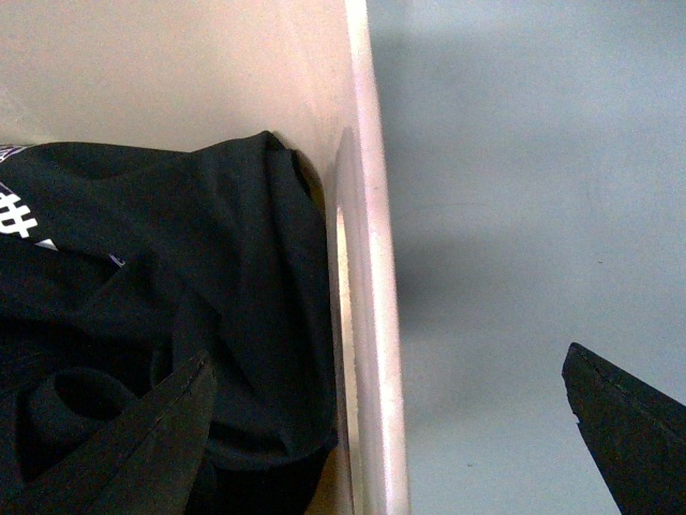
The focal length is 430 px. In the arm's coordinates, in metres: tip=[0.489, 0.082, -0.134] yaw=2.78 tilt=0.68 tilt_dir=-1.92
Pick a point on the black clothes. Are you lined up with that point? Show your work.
Black clothes: pixel (160, 247)
Where the gripper would land, going straight down: (376, 358)
Offset right in the image ≈ -0.097 m
Offset up in the image ≈ 0.044 m
Image right, in the arm's axes = (cos(yaw), sin(yaw)) = (cos(2.78), sin(2.78)) = (-0.935, 0.354)
Image up, in the arm's axes = (-sin(yaw), cos(yaw)) = (-0.354, -0.935)
Move = offset right · image right + offset up · image up = -0.097 · (-0.935, 0.354) + 0.044 · (-0.354, -0.935) = (0.075, -0.075) m
New position = tip + move = (0.489, 0.082) + (0.075, -0.075) = (0.564, 0.007) m
Distance to move = √(0.075² + (-0.075)²) = 0.106 m
Lined up (within 0.02 m)? 0.106 ≥ 0.02, so no
